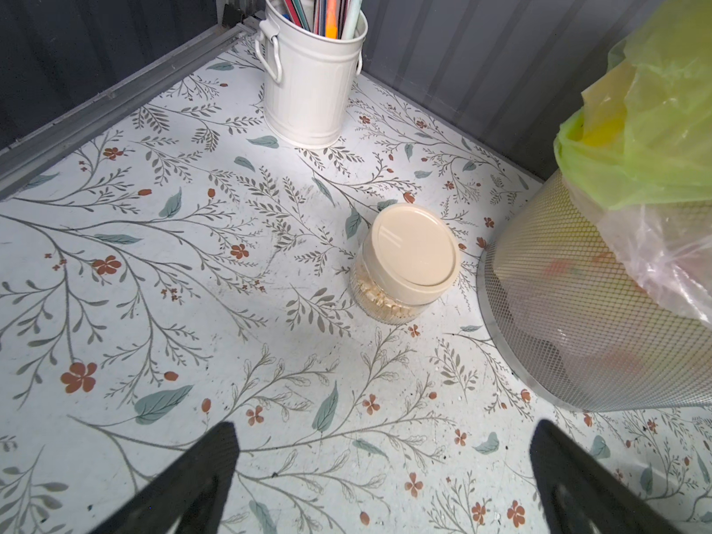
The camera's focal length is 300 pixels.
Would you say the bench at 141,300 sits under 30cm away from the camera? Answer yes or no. yes
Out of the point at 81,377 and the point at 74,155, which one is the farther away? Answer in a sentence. In terms of distance to the camera, between the point at 81,377 and the point at 74,155 the larger belongs to the point at 74,155.
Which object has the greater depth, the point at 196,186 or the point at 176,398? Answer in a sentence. For the point at 196,186 versus the point at 176,398, the deeper object is the point at 196,186.
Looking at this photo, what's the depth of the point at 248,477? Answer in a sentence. Measured from the camera, the point at 248,477 is 20.4cm away.
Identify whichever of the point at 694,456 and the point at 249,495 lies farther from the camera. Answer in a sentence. As for the point at 694,456 and the point at 249,495, the farther away is the point at 694,456.
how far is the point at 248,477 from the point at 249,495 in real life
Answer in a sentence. From the point at 249,495 to the point at 248,477 it is 0.9cm.
